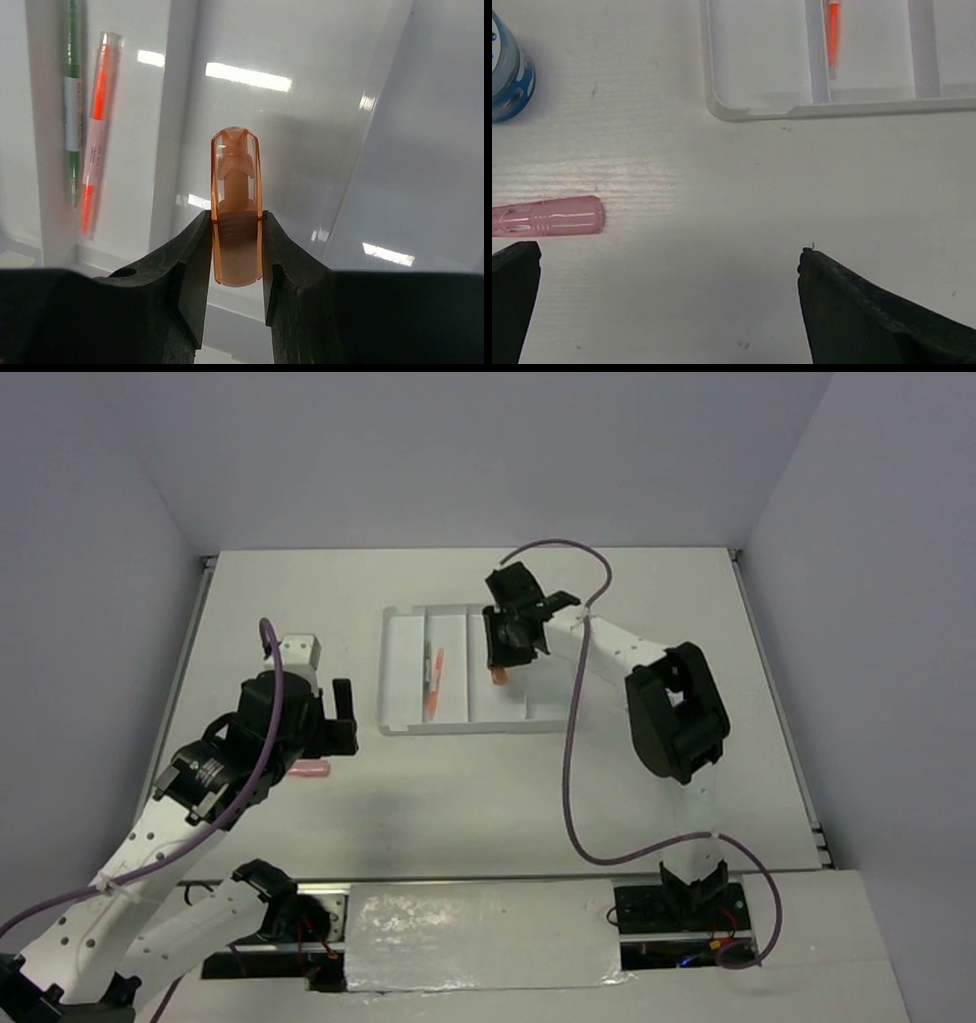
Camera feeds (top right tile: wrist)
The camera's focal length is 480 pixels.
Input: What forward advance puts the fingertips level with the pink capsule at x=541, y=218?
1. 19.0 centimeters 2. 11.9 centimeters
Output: 2
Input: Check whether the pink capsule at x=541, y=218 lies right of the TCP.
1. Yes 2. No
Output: 2
